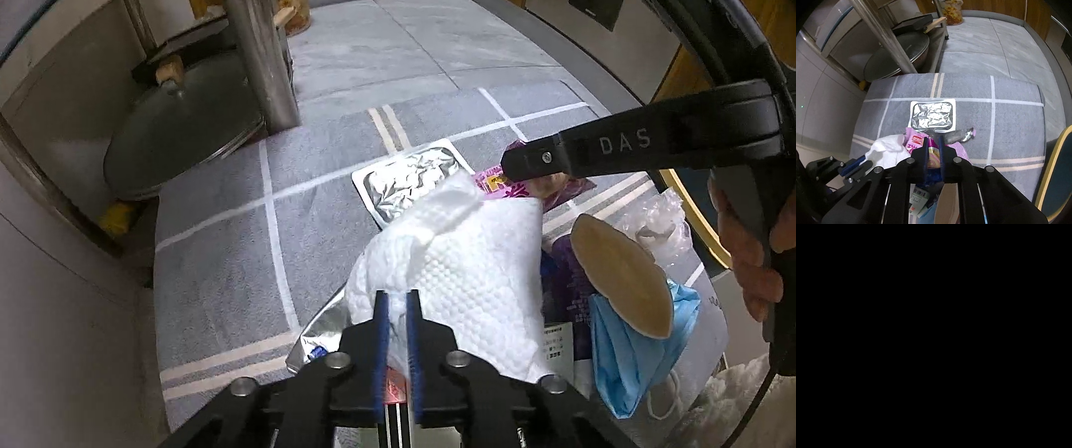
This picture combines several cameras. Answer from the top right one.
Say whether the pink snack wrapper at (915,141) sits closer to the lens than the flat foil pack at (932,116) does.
yes
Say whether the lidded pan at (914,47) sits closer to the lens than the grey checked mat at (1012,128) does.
no
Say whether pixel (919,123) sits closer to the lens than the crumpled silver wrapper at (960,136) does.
no
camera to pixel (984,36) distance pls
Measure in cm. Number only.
58.1
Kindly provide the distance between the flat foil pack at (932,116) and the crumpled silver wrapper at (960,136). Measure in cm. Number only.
6.5
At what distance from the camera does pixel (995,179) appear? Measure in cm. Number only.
5.2
